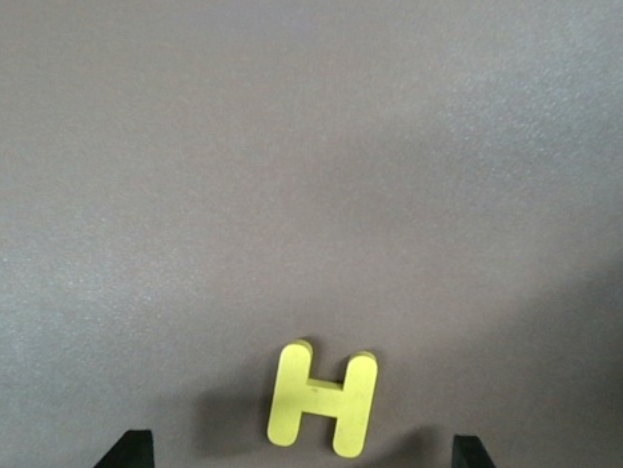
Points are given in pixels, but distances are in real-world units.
- Please compute the straight-line distance between point (282,260) and point (260,76).
- 5.6 centimeters.
- How much distance lies between point (184,234) and point (221,144), point to point?
- 3.0 centimeters.
- Please verify whether the lens is less than 13 centimeters from point (221,144).
- No.
- Kindly provide the distance between point (135,359) and point (21,272).
- 4.5 centimeters.
- Given 6.5 centimeters, is point (519,164) nearer the camera than that?
- No.
- Depth reading at point (260,76)?
- 16.1 centimeters.
- What distance separates point (282,260) from the camera?
- 16.1 centimeters.
